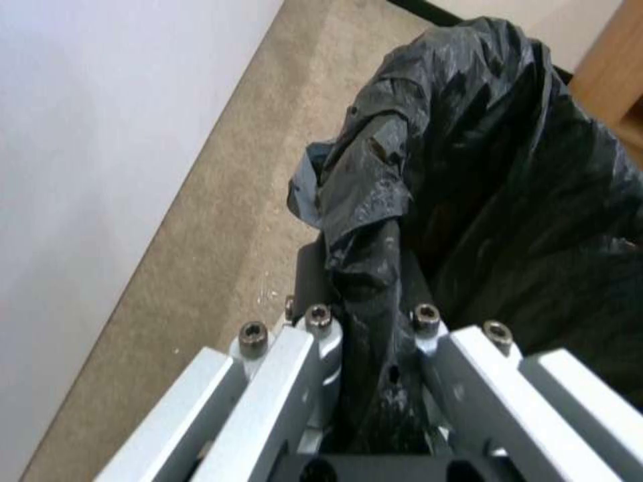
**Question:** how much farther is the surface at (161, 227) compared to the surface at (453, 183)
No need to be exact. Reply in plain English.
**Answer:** The additional distance from the camera to the surface at (161, 227), beyond the surface at (453, 183), is 36 cm.

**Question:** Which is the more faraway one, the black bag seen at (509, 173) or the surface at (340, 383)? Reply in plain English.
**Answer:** Measured from the camera, the farther of the black bag seen at (509, 173) and the surface at (340, 383) is the black bag seen at (509, 173).

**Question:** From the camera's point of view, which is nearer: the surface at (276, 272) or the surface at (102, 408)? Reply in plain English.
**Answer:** Of the surface at (276, 272) and the surface at (102, 408), nearest the camera position is the surface at (102, 408).

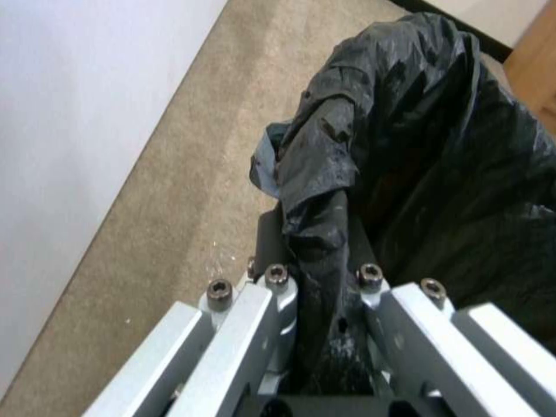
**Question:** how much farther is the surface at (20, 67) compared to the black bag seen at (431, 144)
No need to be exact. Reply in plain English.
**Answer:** The additional distance from the camera to the surface at (20, 67), beyond the black bag seen at (431, 144), is 8 cm.

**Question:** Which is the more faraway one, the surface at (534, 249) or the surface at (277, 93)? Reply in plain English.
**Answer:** Measured from the camera, the farther of the surface at (534, 249) and the surface at (277, 93) is the surface at (277, 93).

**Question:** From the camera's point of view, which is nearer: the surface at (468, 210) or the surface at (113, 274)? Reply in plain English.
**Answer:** Of the surface at (468, 210) and the surface at (113, 274), nearest the camera position is the surface at (468, 210).

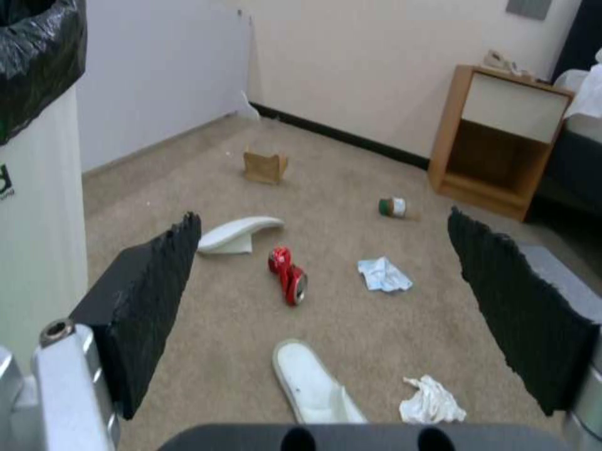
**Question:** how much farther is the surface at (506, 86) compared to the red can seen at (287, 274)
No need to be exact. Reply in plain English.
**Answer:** The additional distance from the camera to the surface at (506, 86), beyond the red can seen at (287, 274), is 58 cm.

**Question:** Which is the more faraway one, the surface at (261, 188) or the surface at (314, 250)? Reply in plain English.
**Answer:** Measured from the camera, the farther of the surface at (261, 188) and the surface at (314, 250) is the surface at (261, 188).

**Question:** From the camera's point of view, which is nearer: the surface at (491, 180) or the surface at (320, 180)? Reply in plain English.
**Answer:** Of the surface at (491, 180) and the surface at (320, 180), nearest the camera position is the surface at (320, 180).

